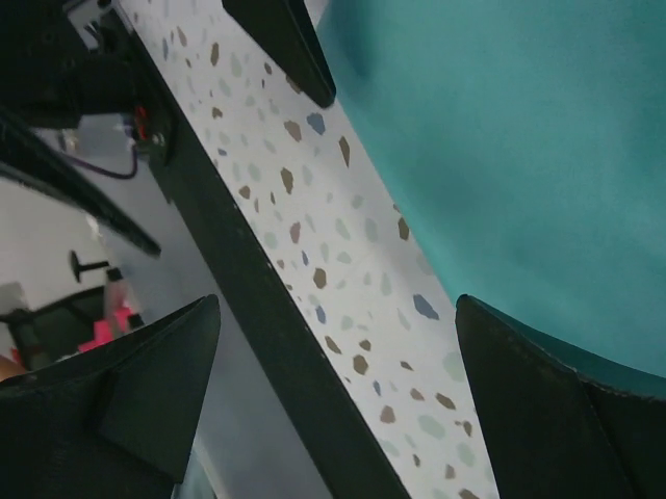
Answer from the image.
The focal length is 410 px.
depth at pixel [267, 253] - 0.359 m
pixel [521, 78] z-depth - 0.160 m
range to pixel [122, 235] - 0.138 m
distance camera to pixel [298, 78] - 0.167 m
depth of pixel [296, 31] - 0.147 m
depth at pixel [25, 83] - 0.147 m
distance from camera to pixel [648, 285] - 0.149 m
